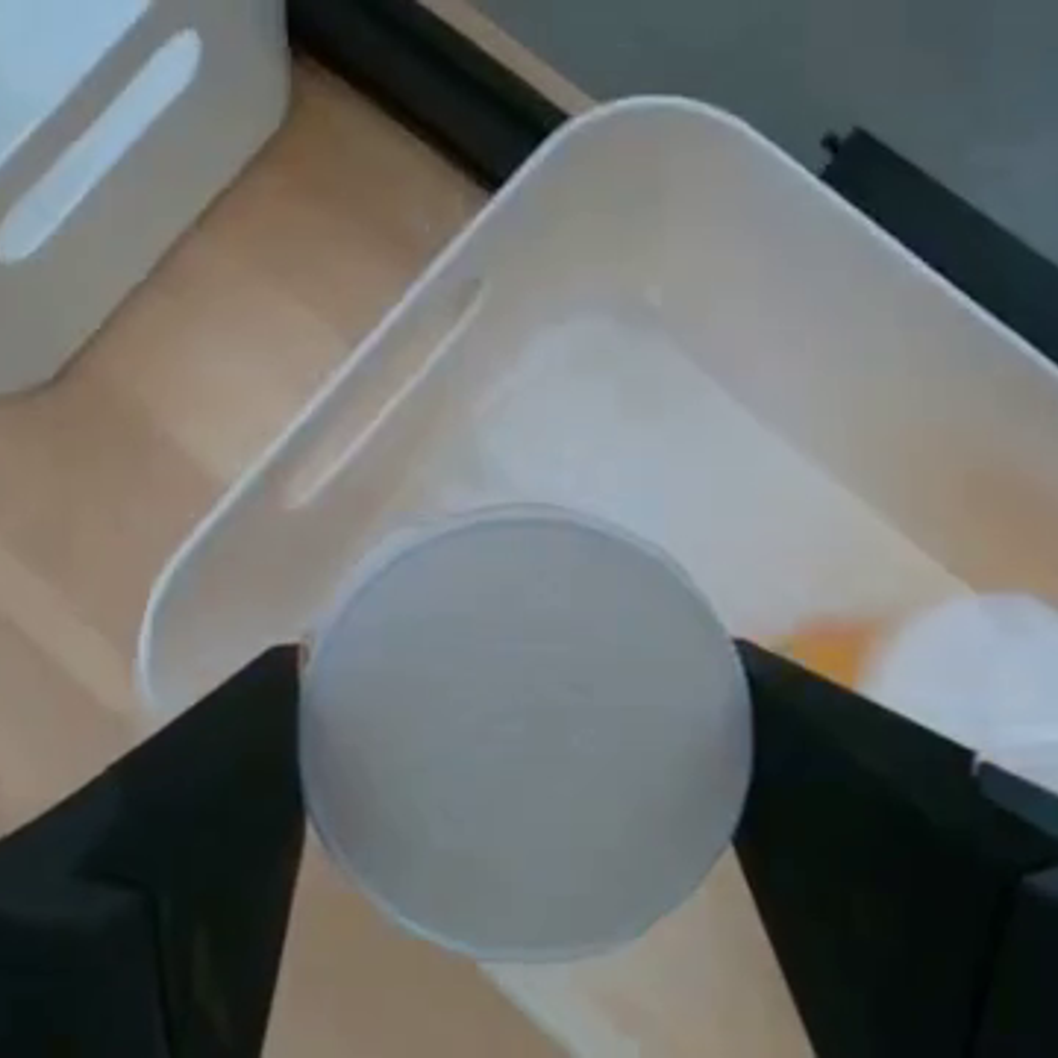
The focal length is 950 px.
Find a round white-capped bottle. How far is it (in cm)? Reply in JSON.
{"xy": [524, 730], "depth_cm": 9.4}
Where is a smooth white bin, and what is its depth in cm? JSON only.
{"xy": [368, 442], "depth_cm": 19.2}
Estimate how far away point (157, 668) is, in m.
0.149
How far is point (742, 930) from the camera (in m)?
0.216
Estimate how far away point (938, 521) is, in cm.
22.3
